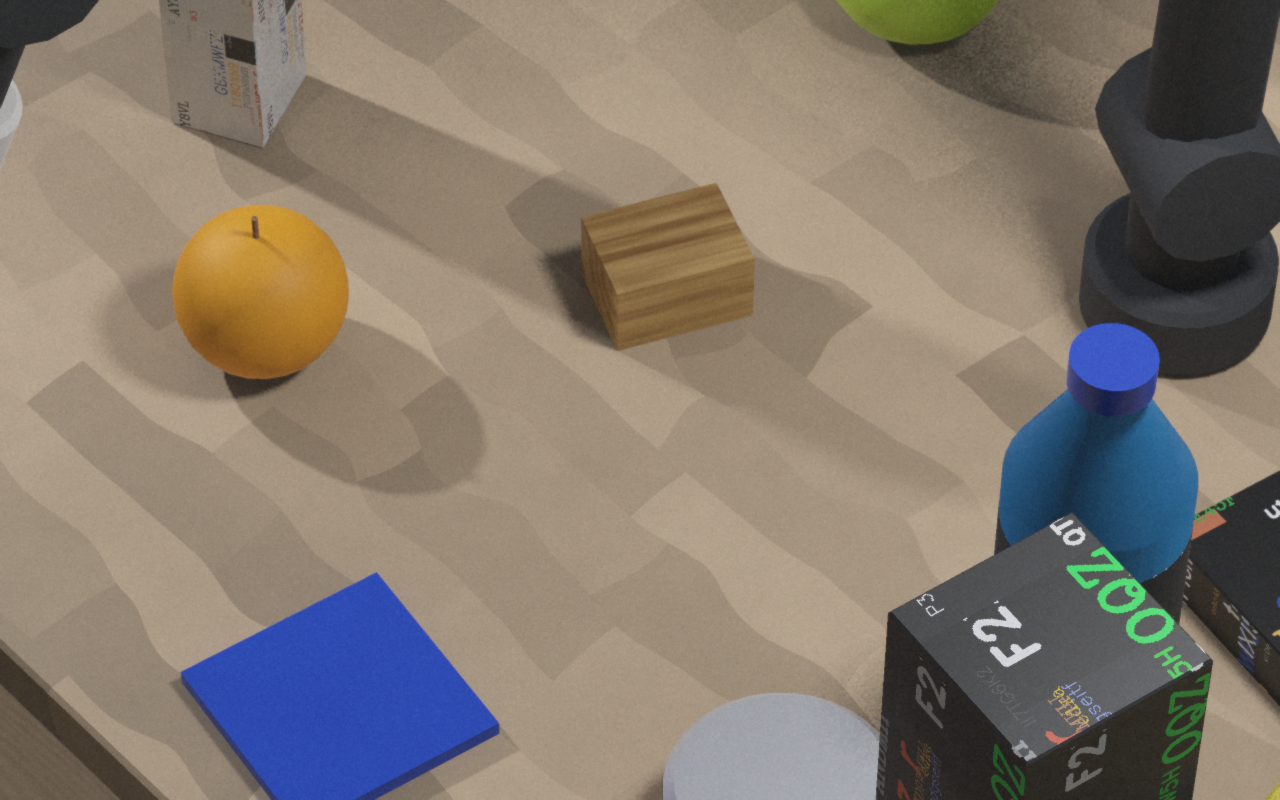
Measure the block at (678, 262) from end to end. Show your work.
Actual span ≈ 6.5 cm
Edge pixels: (588, 286), (747, 245)
Span in pixels = √((747 - 588)² + (286 - 245)²) = 164 px
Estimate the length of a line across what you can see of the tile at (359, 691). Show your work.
Actual span ≈ 8.6 cm
Edge pixels: (238, 756), (439, 650)
Span in pixels = √((439 - 238)² + (756 - 650)²) = 227 px
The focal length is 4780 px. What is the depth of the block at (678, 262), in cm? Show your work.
Depth = focal length × actual span / span in pixels = 4780 × 6.5 / 164 = 189.5 cm
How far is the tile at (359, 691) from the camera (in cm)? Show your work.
Depth = focal length × actual span / span in pixels = 4780 × 8.6 / 227 = 181.1 cm
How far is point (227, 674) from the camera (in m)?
1.748
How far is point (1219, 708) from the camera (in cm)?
174.7
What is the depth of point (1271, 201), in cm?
179.3
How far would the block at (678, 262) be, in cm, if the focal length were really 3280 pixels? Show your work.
Depth = focal length × actual span / span in pixels = 3280 × 6.5 / 164 = 130.0 cm
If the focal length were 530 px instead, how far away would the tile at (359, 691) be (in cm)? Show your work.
Depth = focal length × actual span / span in pixels = 530 × 8.6 / 227 = 20.1 cm
